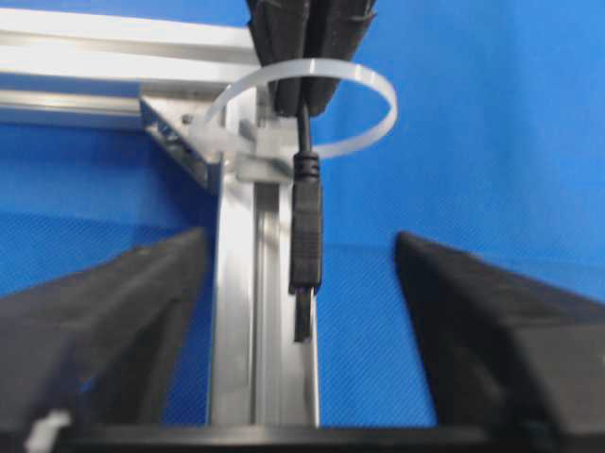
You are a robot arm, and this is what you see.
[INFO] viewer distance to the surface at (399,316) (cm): 20.4
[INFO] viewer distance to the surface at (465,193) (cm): 23.4
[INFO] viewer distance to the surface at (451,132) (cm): 24.9
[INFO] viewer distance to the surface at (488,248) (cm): 22.2
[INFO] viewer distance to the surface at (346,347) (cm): 19.6
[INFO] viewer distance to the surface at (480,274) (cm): 11.3
